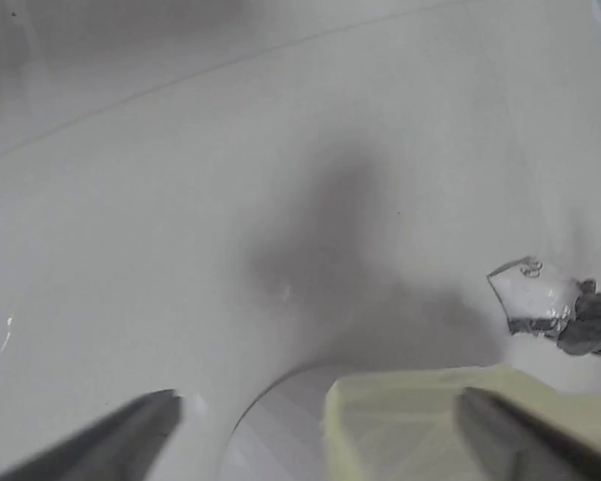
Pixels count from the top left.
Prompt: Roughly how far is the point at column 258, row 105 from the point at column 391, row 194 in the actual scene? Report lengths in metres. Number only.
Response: 0.150

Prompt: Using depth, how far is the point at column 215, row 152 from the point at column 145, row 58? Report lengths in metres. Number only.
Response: 0.086

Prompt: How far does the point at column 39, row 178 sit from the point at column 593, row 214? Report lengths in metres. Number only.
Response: 0.793

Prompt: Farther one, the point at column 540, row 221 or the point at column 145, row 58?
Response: point at column 540, row 221

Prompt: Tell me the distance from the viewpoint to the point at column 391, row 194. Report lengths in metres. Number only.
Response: 0.354

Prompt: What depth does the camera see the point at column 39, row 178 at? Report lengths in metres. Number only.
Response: 0.218

